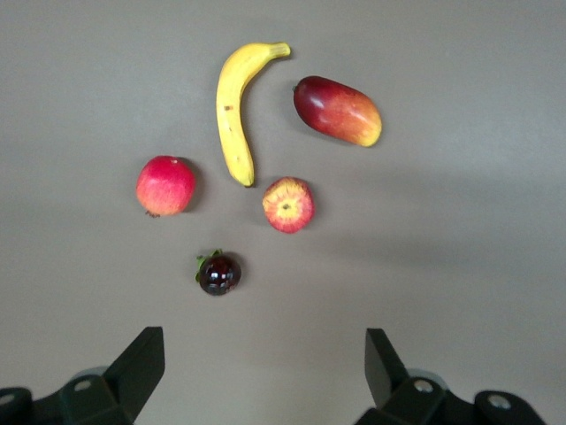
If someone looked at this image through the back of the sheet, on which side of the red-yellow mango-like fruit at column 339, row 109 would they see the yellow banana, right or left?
Right.

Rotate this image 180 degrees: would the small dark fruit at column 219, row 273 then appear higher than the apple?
Yes.

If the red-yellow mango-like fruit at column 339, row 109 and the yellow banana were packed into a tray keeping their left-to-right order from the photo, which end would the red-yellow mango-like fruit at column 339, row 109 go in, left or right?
Right.

